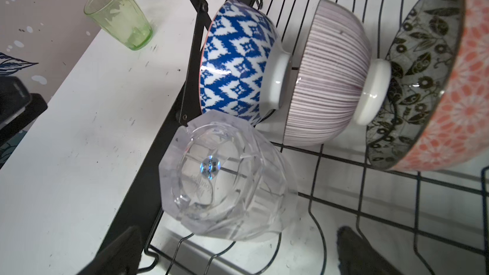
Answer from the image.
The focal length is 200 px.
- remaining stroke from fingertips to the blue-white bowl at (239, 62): 8.7 cm
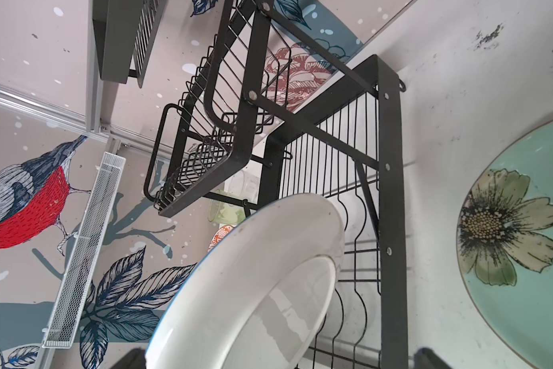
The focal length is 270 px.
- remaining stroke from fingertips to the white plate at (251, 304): 5.1 cm
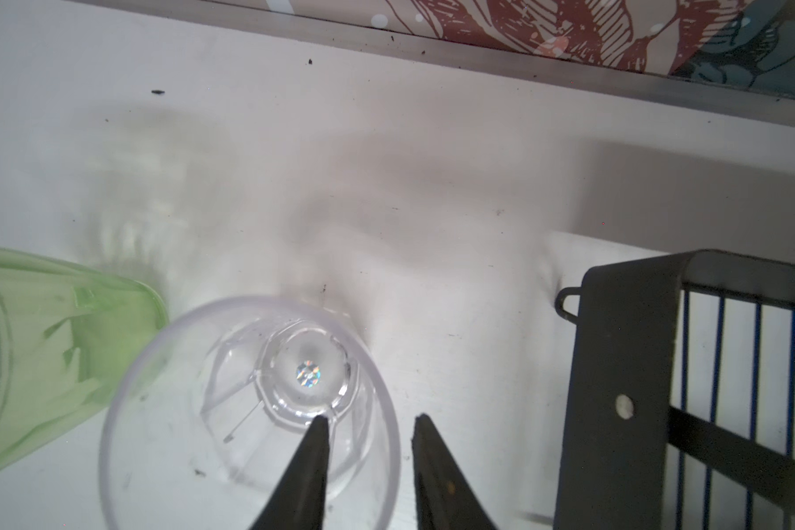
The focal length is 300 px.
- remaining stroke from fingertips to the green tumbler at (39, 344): 1.7 cm
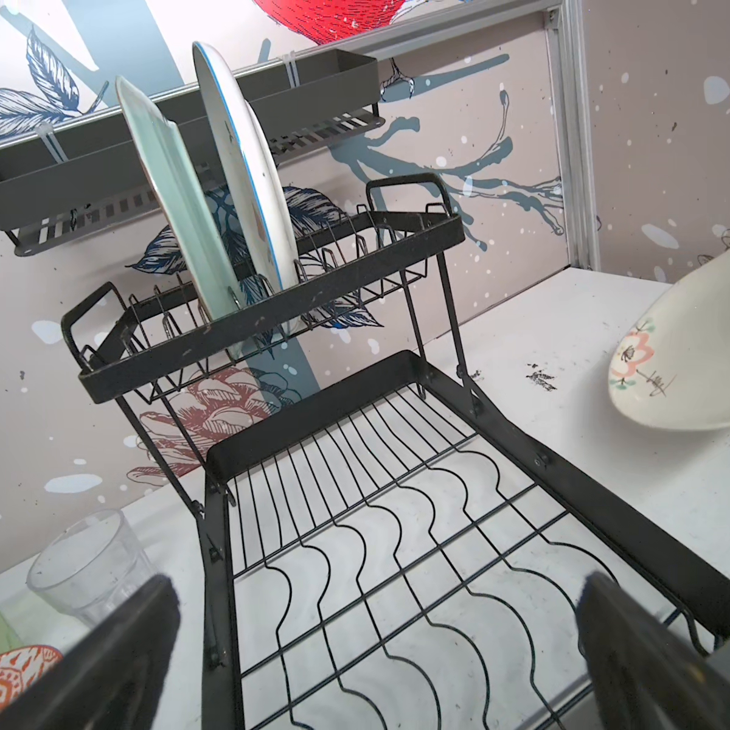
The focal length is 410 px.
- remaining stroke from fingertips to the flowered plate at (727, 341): 22.6 cm
